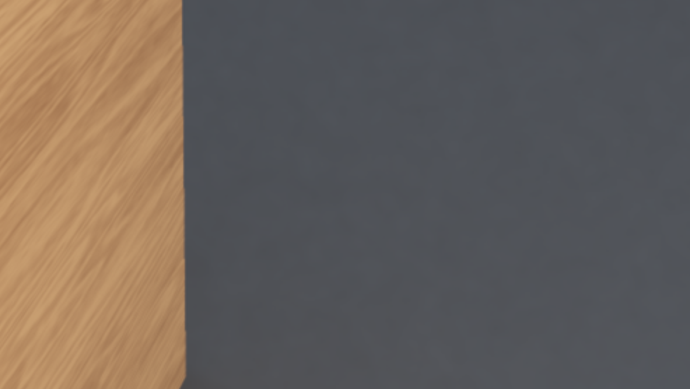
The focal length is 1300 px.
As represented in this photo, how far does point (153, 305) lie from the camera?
100.5 centimetres

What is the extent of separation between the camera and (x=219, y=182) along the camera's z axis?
139.7 cm

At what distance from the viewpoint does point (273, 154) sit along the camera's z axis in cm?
145.0

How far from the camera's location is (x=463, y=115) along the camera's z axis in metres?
1.55

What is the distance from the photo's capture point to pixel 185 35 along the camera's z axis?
167.1 centimetres

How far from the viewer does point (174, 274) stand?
1.05 m

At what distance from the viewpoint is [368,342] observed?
1194 millimetres

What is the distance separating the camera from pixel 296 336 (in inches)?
47.00

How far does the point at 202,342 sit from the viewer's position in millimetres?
1179
